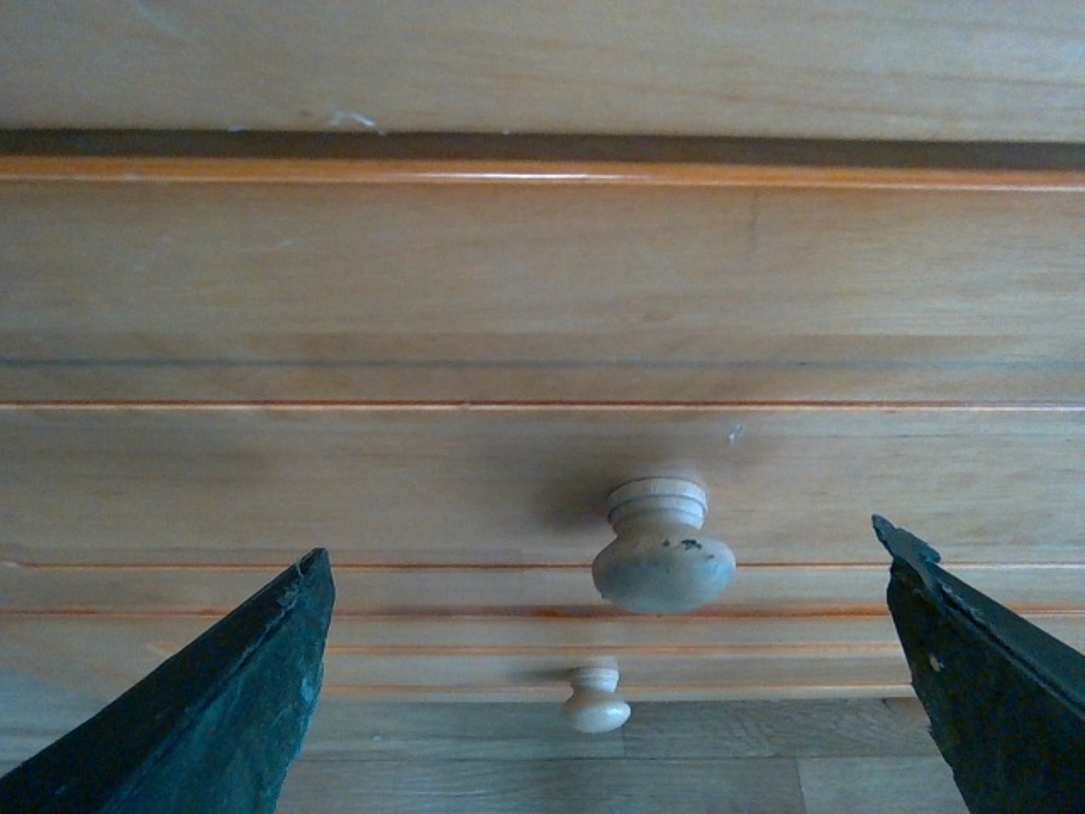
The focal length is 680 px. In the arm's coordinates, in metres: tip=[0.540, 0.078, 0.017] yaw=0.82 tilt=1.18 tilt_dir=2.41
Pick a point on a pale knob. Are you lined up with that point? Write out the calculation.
Pale knob: pixel (662, 553)
Spot straight below the gripper: (594, 593)
Gap right in the image ≈ 0.011 m
Gap up in the image ≈ 0.003 m
Image right, in the arm's axes = (cos(yaw), sin(yaw)) = (cos(0.82), sin(0.82)) = (0.682, 0.731)
Image up, in the arm's axes = (-sin(yaw), cos(yaw)) = (-0.731, 0.682)
Move = gap right · image right + gap up · image up = 0.011 · (0.682, 0.731) + 0.003 · (-0.731, 0.682) = (0.005, 0.010) m
New position = tip + move = (0.540, 0.078) + (0.005, 0.010) = (0.545, 0.088) m
Distance to move = √(0.005² + 0.010²) = 0.011 m
Lined up (within 0.02 m)? 0.011 < 0.02, so yes
